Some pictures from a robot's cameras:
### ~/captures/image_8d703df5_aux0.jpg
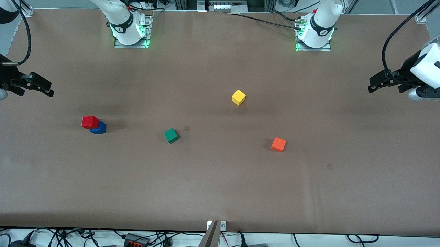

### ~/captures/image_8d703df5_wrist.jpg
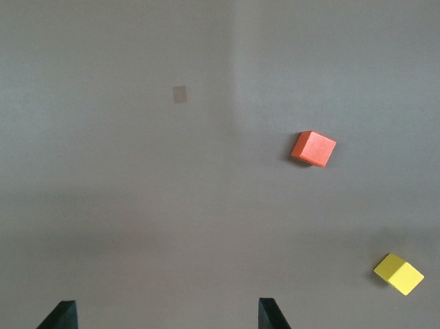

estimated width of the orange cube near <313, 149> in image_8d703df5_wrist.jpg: 0.063 meters
